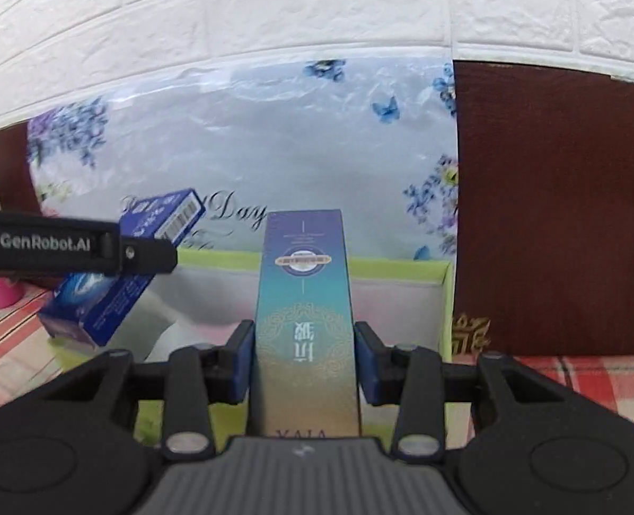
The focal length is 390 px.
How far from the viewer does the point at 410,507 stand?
0.045 metres

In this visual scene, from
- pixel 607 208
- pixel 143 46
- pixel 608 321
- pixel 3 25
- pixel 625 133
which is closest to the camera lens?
pixel 625 133

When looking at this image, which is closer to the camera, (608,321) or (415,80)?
(415,80)

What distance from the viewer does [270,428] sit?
104mm

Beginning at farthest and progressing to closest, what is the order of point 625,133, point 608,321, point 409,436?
point 608,321 > point 625,133 > point 409,436

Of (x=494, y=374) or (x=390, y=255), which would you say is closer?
(x=494, y=374)

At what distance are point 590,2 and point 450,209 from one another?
20.6 cm

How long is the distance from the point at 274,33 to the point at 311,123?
86 mm

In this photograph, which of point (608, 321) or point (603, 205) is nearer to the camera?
point (603, 205)

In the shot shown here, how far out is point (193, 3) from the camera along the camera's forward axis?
0.928ft

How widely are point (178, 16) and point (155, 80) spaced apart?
0.215 ft

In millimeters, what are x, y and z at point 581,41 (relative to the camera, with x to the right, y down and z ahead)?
(202, -158, 213)

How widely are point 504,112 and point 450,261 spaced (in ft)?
0.398

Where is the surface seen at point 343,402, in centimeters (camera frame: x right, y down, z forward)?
(0.8, 4.2, 10.9)

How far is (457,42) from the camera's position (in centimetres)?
24.6

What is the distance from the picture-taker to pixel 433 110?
254 mm

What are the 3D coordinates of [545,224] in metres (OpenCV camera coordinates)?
(0.174, -0.023, 0.265)

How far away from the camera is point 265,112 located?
290 mm

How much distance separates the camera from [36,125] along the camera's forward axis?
1.229 feet

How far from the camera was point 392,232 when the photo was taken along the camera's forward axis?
0.304 meters

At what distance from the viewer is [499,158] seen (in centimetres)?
25.6

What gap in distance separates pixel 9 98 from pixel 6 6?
0.461 ft

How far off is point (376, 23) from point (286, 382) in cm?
26.1
